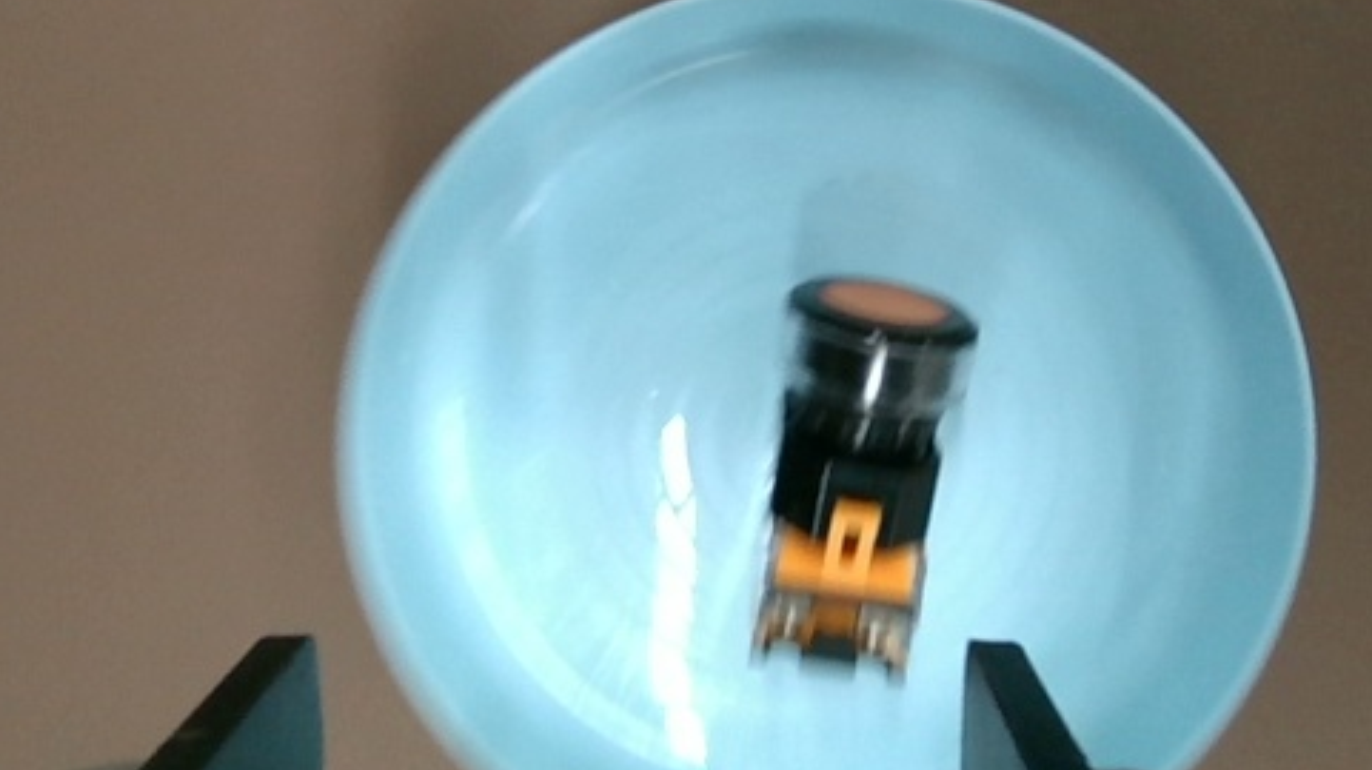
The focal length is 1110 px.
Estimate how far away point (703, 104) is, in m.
0.217
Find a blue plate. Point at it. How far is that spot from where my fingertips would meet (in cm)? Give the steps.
Where the fingertips would meet: pixel (644, 703), depth ~ 16.4 cm
Blue plate: pixel (569, 352), depth ~ 22.6 cm
Ahead = object depth - fingertip depth = 22.6 - 16.4 = 6.2 cm
Right of the fingertips ~ -1.9 cm
Down from the fingertips ~ -4.9 cm
Total distance = sqrt(ahead**2 + right**2 + down**2) = sqrt(6.2**2 + (-1.9)**2 + (-4.9)**2) = 8.1 cm
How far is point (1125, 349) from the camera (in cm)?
22.1
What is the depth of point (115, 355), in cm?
23.9
